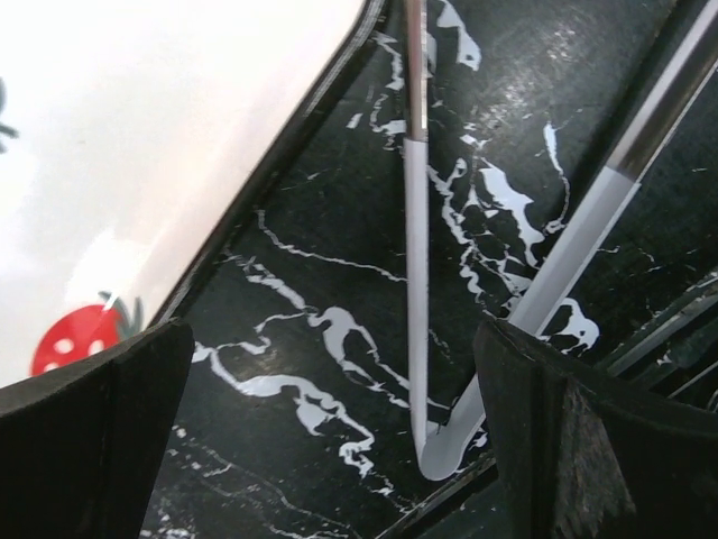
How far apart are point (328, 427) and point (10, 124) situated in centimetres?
17.9

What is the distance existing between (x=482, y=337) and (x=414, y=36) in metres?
0.101

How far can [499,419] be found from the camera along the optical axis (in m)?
0.126

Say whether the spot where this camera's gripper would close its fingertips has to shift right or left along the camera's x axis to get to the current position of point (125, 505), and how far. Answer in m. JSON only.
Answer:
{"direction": "left", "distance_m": 0.042}

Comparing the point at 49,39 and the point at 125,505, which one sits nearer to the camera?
the point at 125,505

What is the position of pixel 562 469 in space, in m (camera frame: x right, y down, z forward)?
(0.038, 0.037, 0.090)

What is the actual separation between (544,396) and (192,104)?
148mm

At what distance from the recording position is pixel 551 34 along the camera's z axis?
0.161 m

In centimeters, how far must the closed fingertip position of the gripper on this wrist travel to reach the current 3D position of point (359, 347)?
6.6

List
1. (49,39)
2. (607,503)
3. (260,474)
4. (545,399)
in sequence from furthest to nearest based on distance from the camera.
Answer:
(260,474) → (49,39) → (545,399) → (607,503)

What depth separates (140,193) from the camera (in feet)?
0.606

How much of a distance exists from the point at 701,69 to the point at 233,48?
0.521ft

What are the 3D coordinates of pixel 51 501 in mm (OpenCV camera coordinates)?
(-50, 38, 78)

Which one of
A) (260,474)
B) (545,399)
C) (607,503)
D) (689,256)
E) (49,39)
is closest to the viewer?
(607,503)

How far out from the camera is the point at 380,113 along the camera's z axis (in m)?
0.173

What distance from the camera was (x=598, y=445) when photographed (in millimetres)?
77

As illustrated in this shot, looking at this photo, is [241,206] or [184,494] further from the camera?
[184,494]

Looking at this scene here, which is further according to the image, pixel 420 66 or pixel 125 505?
pixel 420 66

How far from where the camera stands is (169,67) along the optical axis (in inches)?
6.57

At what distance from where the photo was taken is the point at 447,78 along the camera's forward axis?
168mm

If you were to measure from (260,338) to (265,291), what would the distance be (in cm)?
2.3

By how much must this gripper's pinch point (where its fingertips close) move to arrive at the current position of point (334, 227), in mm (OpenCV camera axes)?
(-1, -35, 41)

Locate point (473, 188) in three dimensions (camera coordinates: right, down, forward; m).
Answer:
(0.043, -0.030, 0.183)

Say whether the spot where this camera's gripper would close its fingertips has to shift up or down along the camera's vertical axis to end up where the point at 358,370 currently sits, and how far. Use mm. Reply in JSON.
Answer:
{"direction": "down", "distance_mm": 26}

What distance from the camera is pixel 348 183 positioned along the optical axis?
0.183m

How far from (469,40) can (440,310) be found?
0.336ft

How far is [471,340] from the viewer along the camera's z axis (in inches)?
8.26
